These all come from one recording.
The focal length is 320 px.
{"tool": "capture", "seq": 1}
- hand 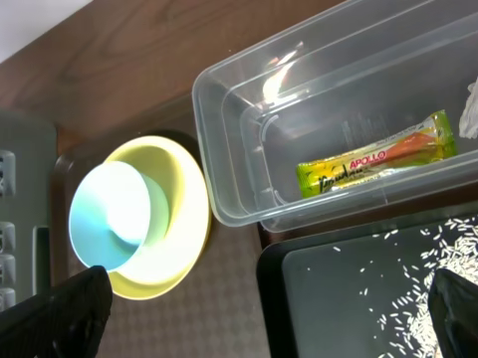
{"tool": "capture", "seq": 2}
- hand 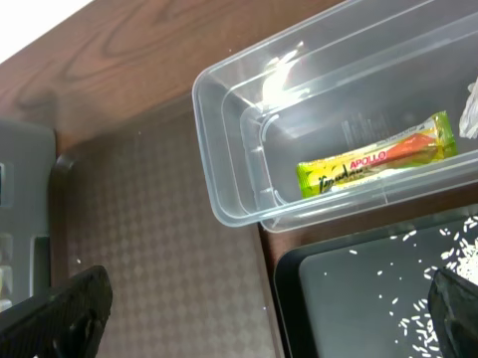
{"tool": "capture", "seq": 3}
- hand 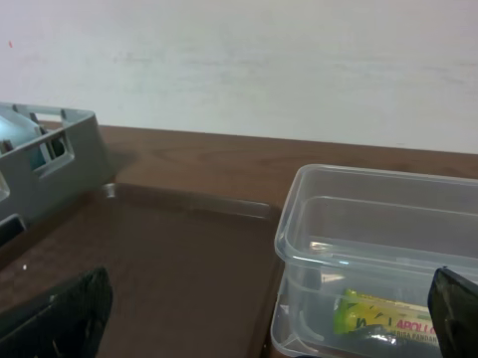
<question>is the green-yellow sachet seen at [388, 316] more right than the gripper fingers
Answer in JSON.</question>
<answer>{"result": true}</answer>
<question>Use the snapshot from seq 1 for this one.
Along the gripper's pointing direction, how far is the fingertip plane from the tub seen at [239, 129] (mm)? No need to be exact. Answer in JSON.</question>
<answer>{"result_mm": 234}</answer>
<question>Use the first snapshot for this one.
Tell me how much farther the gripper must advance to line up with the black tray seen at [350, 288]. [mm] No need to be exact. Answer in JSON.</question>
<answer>{"result_mm": 150}</answer>
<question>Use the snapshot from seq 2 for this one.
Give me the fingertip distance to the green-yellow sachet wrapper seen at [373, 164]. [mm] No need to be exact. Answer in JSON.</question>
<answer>{"result_mm": 217}</answer>
